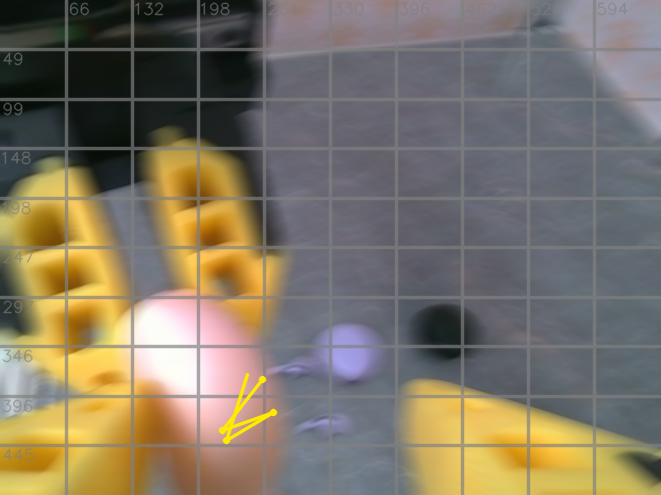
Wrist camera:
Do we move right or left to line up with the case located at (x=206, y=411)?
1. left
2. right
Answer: 1
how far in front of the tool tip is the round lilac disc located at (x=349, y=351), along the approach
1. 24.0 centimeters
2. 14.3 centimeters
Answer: 1
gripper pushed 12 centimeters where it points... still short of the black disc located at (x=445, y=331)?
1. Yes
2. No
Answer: 1
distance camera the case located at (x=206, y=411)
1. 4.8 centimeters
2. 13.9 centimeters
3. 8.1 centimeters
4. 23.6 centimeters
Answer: 3
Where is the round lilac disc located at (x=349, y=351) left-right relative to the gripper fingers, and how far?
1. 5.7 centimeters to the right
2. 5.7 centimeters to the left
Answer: 1
